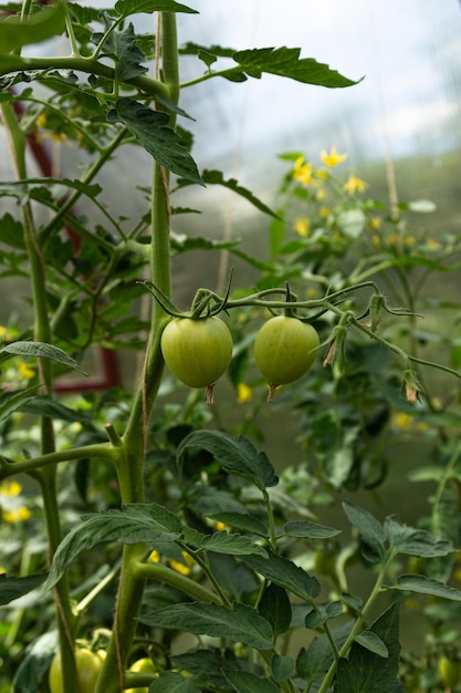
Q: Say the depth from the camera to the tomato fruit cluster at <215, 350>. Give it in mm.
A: Maybe 649 millimetres.
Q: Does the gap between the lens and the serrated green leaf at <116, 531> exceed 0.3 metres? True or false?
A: true
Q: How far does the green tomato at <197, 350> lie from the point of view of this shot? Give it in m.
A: Close to 0.645 metres.
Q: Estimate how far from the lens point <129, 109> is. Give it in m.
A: Estimated at 0.659 metres.
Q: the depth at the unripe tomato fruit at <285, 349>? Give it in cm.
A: Close to 65.4 centimetres.
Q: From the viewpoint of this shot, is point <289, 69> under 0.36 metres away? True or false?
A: false
